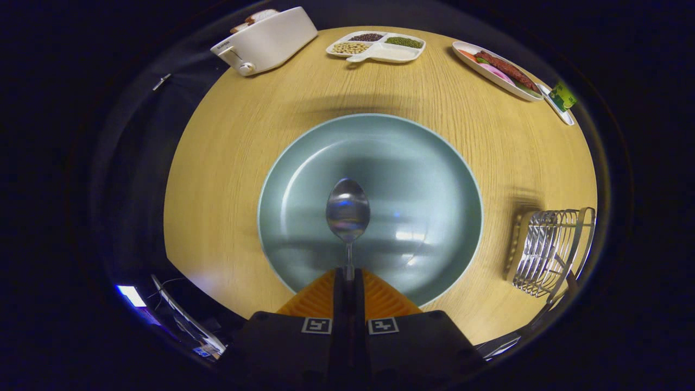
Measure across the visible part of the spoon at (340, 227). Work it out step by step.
True size ≈ 3.0 cm
Endpoints: (328, 224), (362, 233)
Size in the image = √((362 − 328)² + (233 − 224)²) = 35 px
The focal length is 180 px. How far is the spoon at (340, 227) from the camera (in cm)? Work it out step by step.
Depth = focal length × true size / size in the image = 180 × 3.0 / 35 = 15.4 cm
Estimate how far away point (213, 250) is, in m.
0.211
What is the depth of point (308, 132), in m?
0.155
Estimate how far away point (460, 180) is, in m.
0.140
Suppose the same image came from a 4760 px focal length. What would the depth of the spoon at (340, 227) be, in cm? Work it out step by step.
Depth = focal length × true size / size in the image = 4760 × 3.0 / 35 = 408.0 cm
